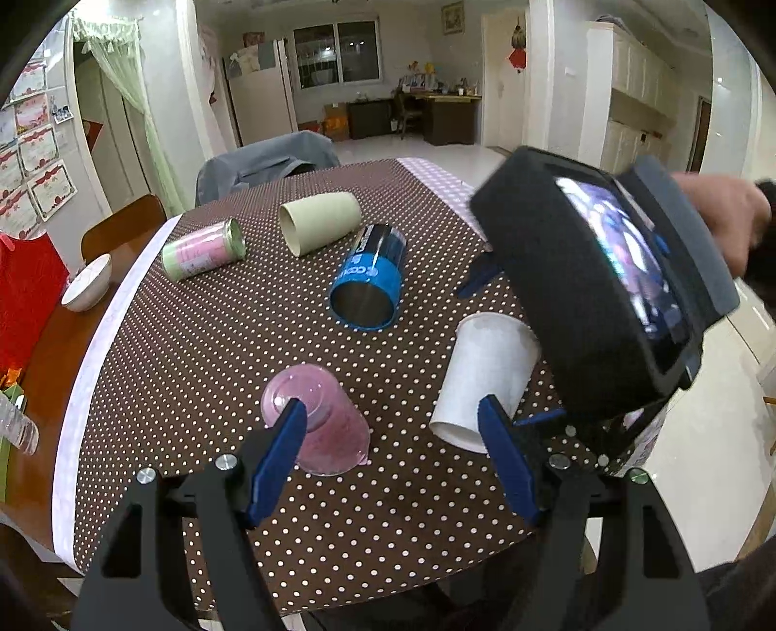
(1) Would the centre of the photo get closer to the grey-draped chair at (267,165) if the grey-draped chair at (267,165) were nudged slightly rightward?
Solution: Yes.
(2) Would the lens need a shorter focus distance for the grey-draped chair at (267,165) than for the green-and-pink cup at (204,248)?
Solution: No.
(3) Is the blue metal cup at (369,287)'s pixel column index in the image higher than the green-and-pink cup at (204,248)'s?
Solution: Yes.
